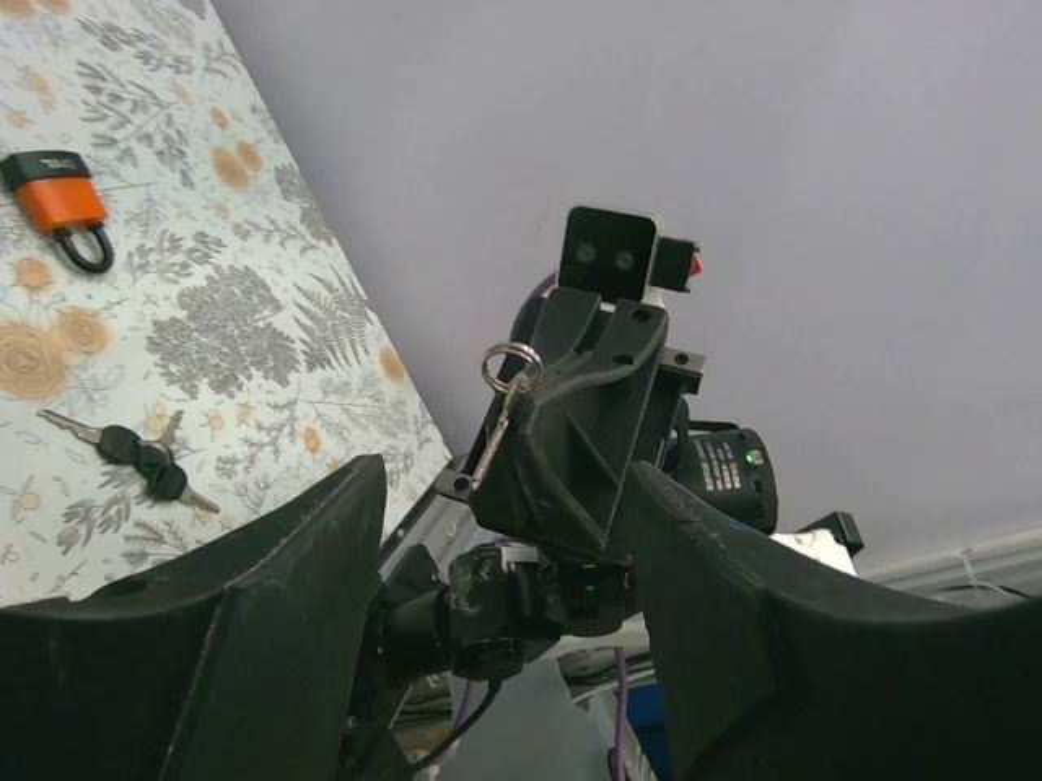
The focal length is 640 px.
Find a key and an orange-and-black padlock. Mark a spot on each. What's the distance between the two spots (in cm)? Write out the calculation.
Key: pixel (118, 443), depth ≈ 36.0 cm
Orange-and-black padlock: pixel (49, 183), depth ≈ 36.5 cm
Offset in the image plane ≈ 15.6 cm
Depth offset = 36.5 - 36.0 = 0.5 cm
Total distance = √(offset in the image plane² + depth offset²) = √(15.6² + 0.5²) = 15.6 cm
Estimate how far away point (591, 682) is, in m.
0.775
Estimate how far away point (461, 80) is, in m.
0.624
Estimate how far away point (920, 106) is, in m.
0.540
